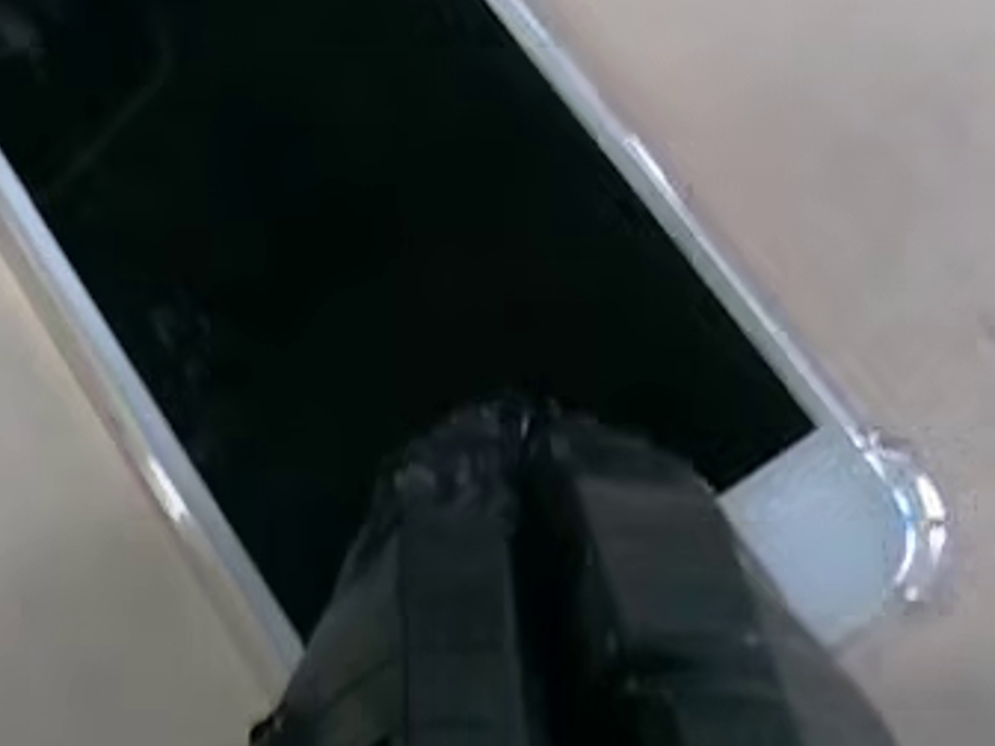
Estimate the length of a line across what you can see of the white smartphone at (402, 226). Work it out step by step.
Real size ≈ 5.8 cm
Opposite edges: (129, 448), (584, 79)
Apparent size = √((584 - 129)² + (448 - 79)²) = 586 px
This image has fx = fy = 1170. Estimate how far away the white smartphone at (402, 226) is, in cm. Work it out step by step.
Depth = focal length × real size / apparent size = 1170 × 5.8 / 586 = 11.6 cm
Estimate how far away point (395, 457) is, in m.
0.10
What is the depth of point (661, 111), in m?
0.12
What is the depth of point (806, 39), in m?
0.12
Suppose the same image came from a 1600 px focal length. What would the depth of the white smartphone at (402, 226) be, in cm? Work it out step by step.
Depth = focal length × real size / apparent size = 1600 × 5.8 / 586 = 15.8 cm
